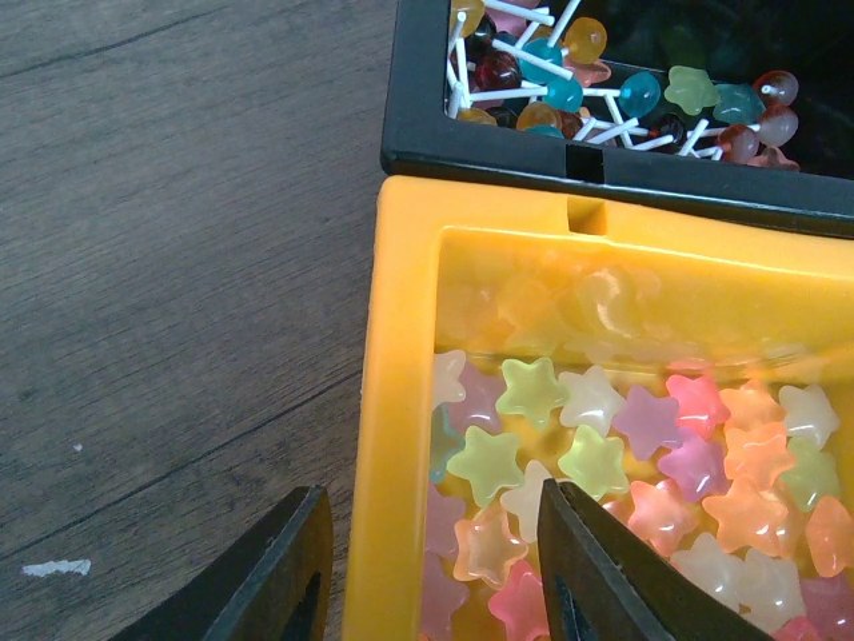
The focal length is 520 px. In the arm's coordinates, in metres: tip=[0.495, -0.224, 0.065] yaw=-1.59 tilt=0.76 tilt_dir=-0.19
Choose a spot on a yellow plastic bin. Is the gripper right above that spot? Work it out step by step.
Yellow plastic bin: at (502, 273)
Going straight down, the gripper lands at: (405, 508)
Error right in the image ≈ 0.010 m
Error up in the image ≈ 0.043 m
Image right, in the arm's axes = (cos(yaw), sin(yaw)) = (cos(-1.59), sin(-1.59)) = (-0.019, -1.000)
Image up, in the arm's axes = (-sin(yaw), cos(yaw)) = (1.000, -0.019)
Move = error right × image right + error up × image up = 0.010 × (-0.019, -1.000) + 0.043 × (1.000, -0.019) = (0.043, -0.011) m
Target = tip + move = (0.495, -0.224) + (0.043, -0.011) = (0.538, -0.235) m
Distance to move = √(0.043² + (-0.011)²) = 0.044 m
Lined up (within 0.02 m)? 0.044 ≥ 0.02, so no
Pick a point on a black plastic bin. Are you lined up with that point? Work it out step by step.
Black plastic bin: at (749, 39)
Going straight down, the gripper lands at: (405, 508)
Error right in the image ≈ 0.118 m
Error up in the image ≈ 0.157 m
Image right, in the arm's axes = (cos(yaw), sin(yaw)) = (cos(-1.59), sin(-1.59)) = (-0.019, -1.000)
Image up, in the arm's axes = (-sin(yaw), cos(yaw)) = (1.000, -0.019)
Move = error right × image right + error up × image up = 0.118 × (-0.019, -1.000) + 0.157 × (1.000, -0.019) = (0.155, -0.121) m
Target = tip + move = (0.495, -0.224) + (0.155, -0.121) = (0.650, -0.345) m
Distance to move = √(0.155² + (-0.121)²) = 0.197 m
Lined up (within 0.02 m)? 0.197 ≥ 0.02, so no
